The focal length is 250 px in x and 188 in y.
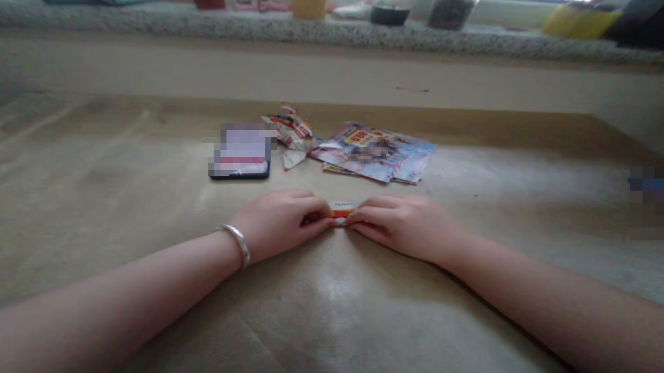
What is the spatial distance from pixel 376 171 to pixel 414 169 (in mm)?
62

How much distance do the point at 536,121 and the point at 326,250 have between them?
21.39 inches

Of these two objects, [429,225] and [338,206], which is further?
[338,206]

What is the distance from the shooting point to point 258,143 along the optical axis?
418 mm

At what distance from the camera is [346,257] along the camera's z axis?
0.254 metres

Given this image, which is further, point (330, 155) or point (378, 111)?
point (378, 111)

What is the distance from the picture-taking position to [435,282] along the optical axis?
0.236 m

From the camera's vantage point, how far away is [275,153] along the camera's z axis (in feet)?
1.353

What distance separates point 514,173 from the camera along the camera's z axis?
39.6 centimetres

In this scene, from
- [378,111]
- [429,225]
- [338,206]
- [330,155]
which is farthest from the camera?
[378,111]

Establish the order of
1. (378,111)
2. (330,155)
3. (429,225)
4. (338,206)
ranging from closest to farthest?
(429,225)
(338,206)
(330,155)
(378,111)

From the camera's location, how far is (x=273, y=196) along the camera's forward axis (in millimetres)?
249

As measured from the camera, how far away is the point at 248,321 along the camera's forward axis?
19.2 centimetres

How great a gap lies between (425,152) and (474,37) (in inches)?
10.12

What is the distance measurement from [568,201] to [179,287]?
0.483 meters

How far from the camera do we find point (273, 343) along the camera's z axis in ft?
0.592

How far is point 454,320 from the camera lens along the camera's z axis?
0.679ft

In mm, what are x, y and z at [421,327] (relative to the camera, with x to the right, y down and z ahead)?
(78, 164, 200)

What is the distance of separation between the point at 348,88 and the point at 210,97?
0.277 m

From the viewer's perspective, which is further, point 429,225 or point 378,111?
point 378,111

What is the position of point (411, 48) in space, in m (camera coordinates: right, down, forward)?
(0.131, -0.304, 0.450)

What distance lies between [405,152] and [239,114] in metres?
0.314

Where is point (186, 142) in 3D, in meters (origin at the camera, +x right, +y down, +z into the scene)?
(-0.227, -0.091, 0.393)
